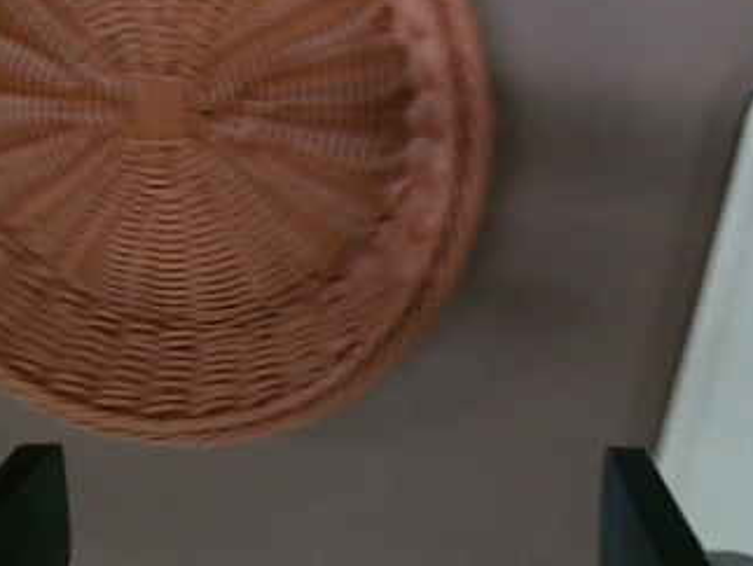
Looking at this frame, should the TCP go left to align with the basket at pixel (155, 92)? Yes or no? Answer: Yes
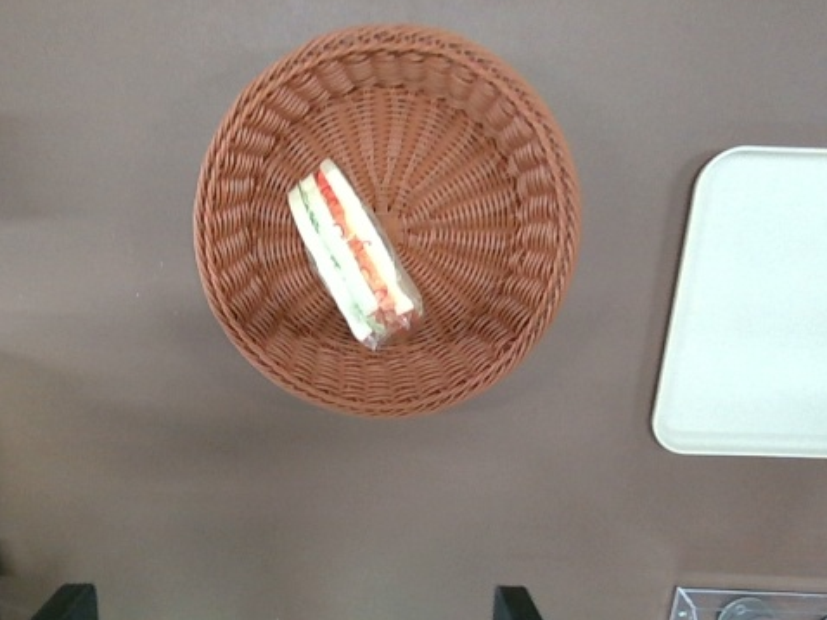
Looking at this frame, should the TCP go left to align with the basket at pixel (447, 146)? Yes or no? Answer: No
